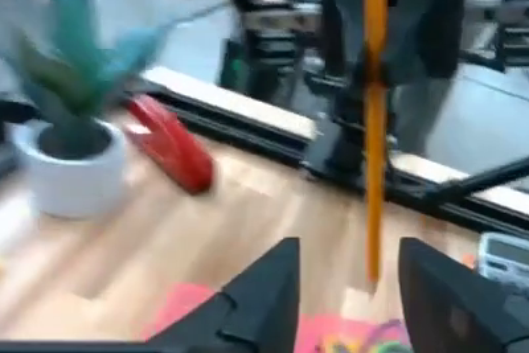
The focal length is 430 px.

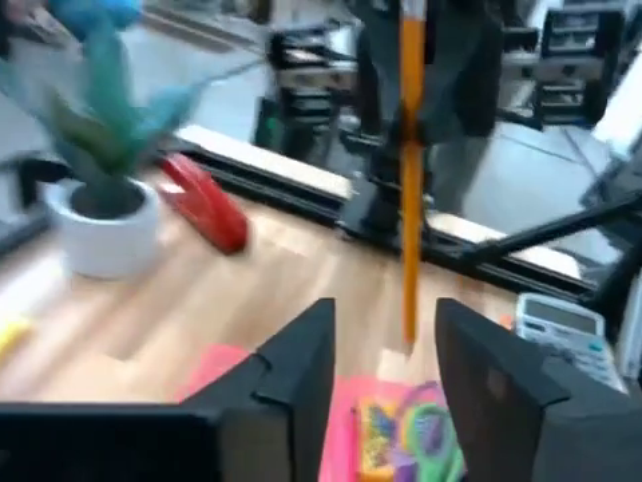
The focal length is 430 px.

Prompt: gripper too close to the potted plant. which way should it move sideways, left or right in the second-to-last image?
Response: Right.

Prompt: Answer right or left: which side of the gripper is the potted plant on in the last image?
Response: Left.

